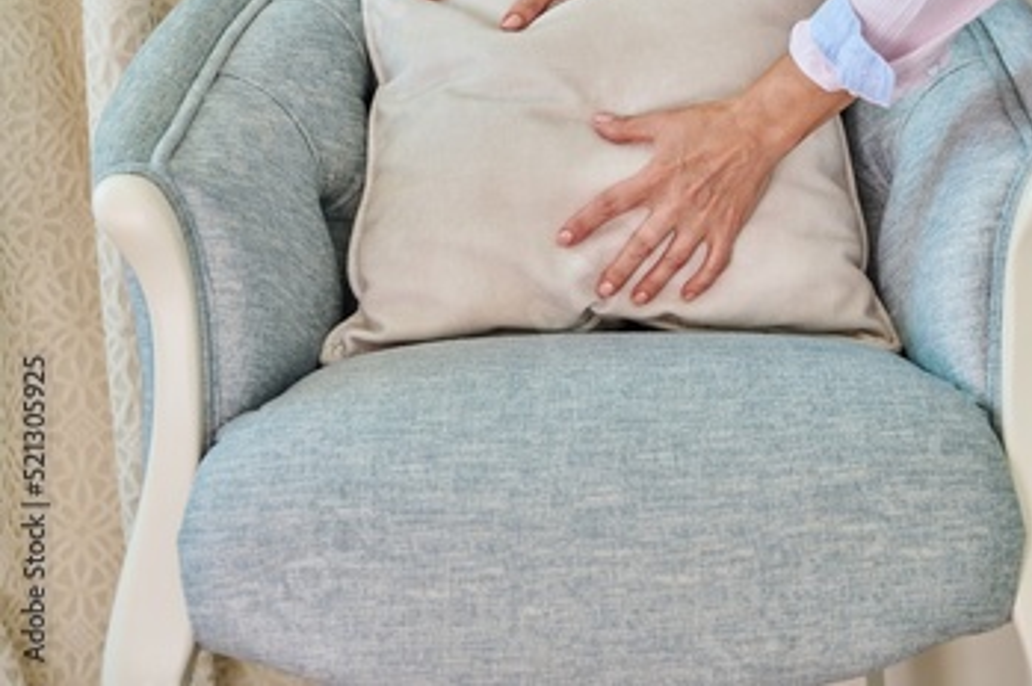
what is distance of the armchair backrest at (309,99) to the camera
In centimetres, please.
roughly 200 centimetres
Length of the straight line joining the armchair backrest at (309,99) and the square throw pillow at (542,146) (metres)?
roughly 0.19 metres
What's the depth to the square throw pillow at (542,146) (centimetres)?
roughly 196 centimetres
